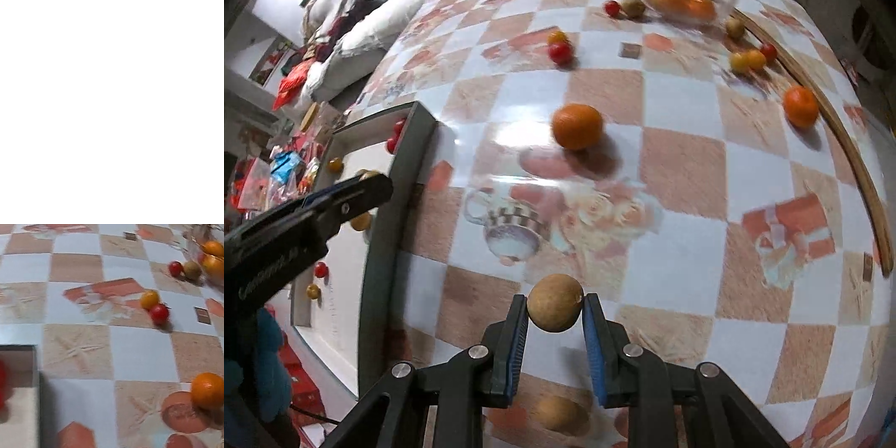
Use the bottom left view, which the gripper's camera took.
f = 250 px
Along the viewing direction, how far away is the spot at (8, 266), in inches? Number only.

11.9

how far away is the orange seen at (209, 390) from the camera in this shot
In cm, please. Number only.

20.6

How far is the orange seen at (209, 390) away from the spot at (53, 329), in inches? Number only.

6.2

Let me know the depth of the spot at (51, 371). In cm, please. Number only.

22.1

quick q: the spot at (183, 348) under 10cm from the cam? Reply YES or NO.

NO

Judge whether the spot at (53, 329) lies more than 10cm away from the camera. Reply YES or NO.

YES

